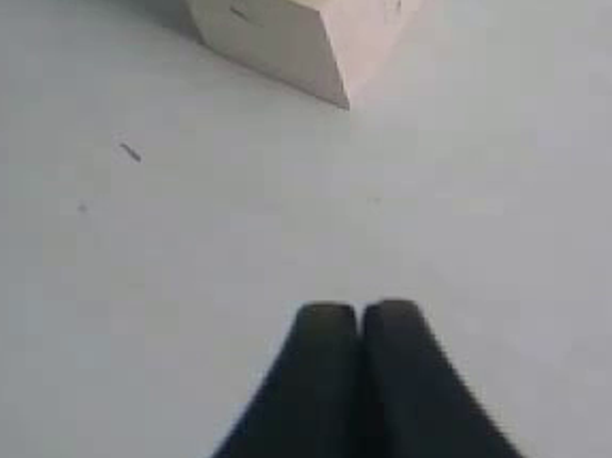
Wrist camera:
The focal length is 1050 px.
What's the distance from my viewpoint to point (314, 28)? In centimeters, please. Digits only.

40.9

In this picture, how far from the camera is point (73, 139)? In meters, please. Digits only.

0.485

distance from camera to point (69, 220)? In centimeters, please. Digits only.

46.8

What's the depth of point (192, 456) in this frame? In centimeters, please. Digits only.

41.4

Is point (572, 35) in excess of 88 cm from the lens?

no

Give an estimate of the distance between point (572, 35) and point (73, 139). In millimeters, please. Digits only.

231

